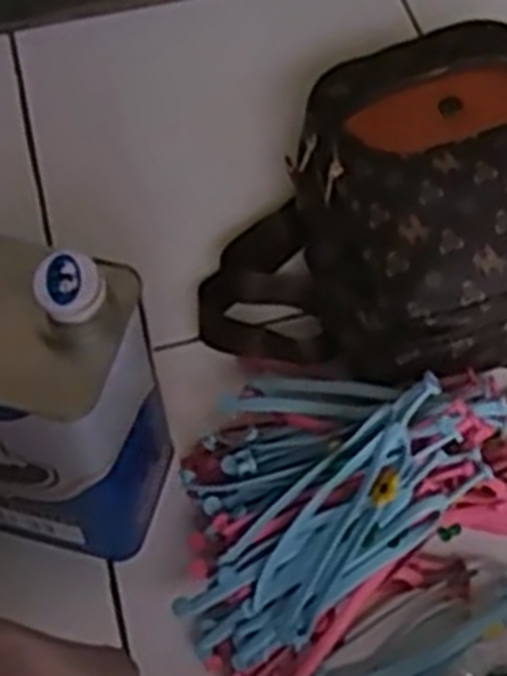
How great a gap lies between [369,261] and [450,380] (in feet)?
0.35

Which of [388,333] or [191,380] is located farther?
[191,380]

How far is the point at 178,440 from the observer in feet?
2.71

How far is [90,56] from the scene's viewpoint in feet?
3.46

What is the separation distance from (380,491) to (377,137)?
0.880 ft

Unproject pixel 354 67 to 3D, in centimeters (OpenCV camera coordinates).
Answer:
(8.3, -22.1, 85.6)

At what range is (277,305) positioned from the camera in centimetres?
88.2

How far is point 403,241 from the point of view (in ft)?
2.51

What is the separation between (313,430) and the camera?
752mm

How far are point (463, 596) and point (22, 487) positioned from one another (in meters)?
0.31

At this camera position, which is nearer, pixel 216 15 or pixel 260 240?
pixel 260 240

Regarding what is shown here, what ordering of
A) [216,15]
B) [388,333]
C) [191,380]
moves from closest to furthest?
[388,333] → [191,380] → [216,15]

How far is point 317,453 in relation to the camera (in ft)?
2.39

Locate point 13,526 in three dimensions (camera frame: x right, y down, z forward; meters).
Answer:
(-0.169, 0.133, 0.775)

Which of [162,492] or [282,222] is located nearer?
[162,492]

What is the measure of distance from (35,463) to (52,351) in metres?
0.08

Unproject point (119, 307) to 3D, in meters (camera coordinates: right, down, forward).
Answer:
(-0.078, -0.018, 0.623)

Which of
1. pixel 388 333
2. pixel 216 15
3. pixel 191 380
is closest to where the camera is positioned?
pixel 388 333

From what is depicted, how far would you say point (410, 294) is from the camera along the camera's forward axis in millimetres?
763

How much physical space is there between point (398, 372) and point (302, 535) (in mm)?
137

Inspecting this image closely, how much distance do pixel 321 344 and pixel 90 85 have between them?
1.365 feet

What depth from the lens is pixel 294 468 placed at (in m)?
0.73

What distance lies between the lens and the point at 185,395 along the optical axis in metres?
0.85
